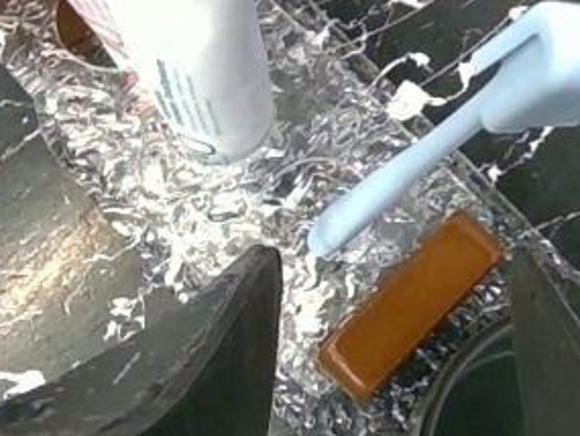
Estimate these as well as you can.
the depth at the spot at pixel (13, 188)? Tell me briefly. About 13 inches.
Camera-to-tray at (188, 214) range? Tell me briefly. Around 10 inches.
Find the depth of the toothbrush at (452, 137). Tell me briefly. Maybe 6 inches.
